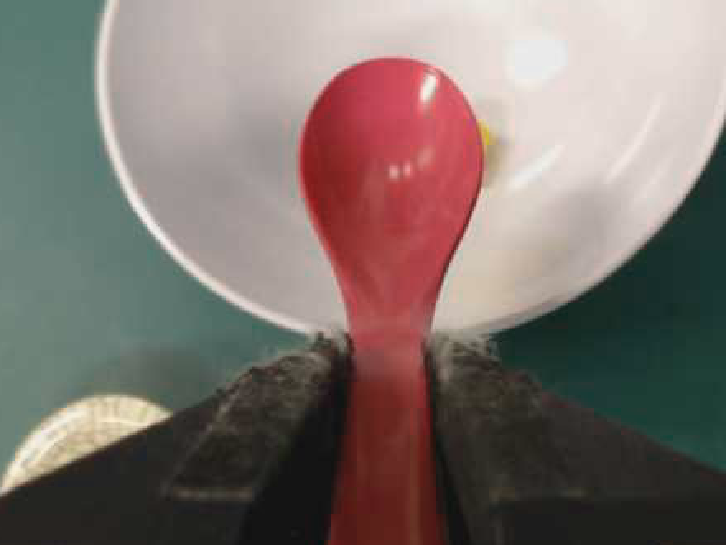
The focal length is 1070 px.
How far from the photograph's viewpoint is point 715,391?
293mm

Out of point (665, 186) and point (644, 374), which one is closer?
point (665, 186)

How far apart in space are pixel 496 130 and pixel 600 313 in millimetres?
61

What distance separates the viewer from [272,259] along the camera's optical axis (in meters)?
0.271

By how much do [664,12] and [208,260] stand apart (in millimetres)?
135

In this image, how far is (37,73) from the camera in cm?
35.4

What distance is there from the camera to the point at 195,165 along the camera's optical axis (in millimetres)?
285

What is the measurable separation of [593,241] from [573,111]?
6.3cm

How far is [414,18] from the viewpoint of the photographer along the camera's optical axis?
1.075 ft

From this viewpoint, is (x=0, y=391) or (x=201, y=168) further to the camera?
(x=0, y=391)

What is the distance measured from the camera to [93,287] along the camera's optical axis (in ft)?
1.084

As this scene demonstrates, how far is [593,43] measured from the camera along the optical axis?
1.004 feet

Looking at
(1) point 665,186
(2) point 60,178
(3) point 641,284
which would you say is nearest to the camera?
(1) point 665,186

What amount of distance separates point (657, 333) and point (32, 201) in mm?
196

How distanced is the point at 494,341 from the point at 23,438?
0.142 m

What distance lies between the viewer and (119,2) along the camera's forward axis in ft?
0.903

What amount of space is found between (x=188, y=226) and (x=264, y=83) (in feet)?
0.226

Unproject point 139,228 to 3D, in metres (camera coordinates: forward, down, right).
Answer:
(0.334, -0.014, -0.069)

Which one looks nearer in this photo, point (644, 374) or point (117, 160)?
point (117, 160)

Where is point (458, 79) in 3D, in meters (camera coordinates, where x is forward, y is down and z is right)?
(0.319, -0.057, 0.028)

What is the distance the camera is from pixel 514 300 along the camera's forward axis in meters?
0.249

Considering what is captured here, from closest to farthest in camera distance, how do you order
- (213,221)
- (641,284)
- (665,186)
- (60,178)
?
(665,186) < (213,221) < (641,284) < (60,178)

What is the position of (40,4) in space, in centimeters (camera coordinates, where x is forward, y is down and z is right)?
(36.1, -8.8, -10.6)
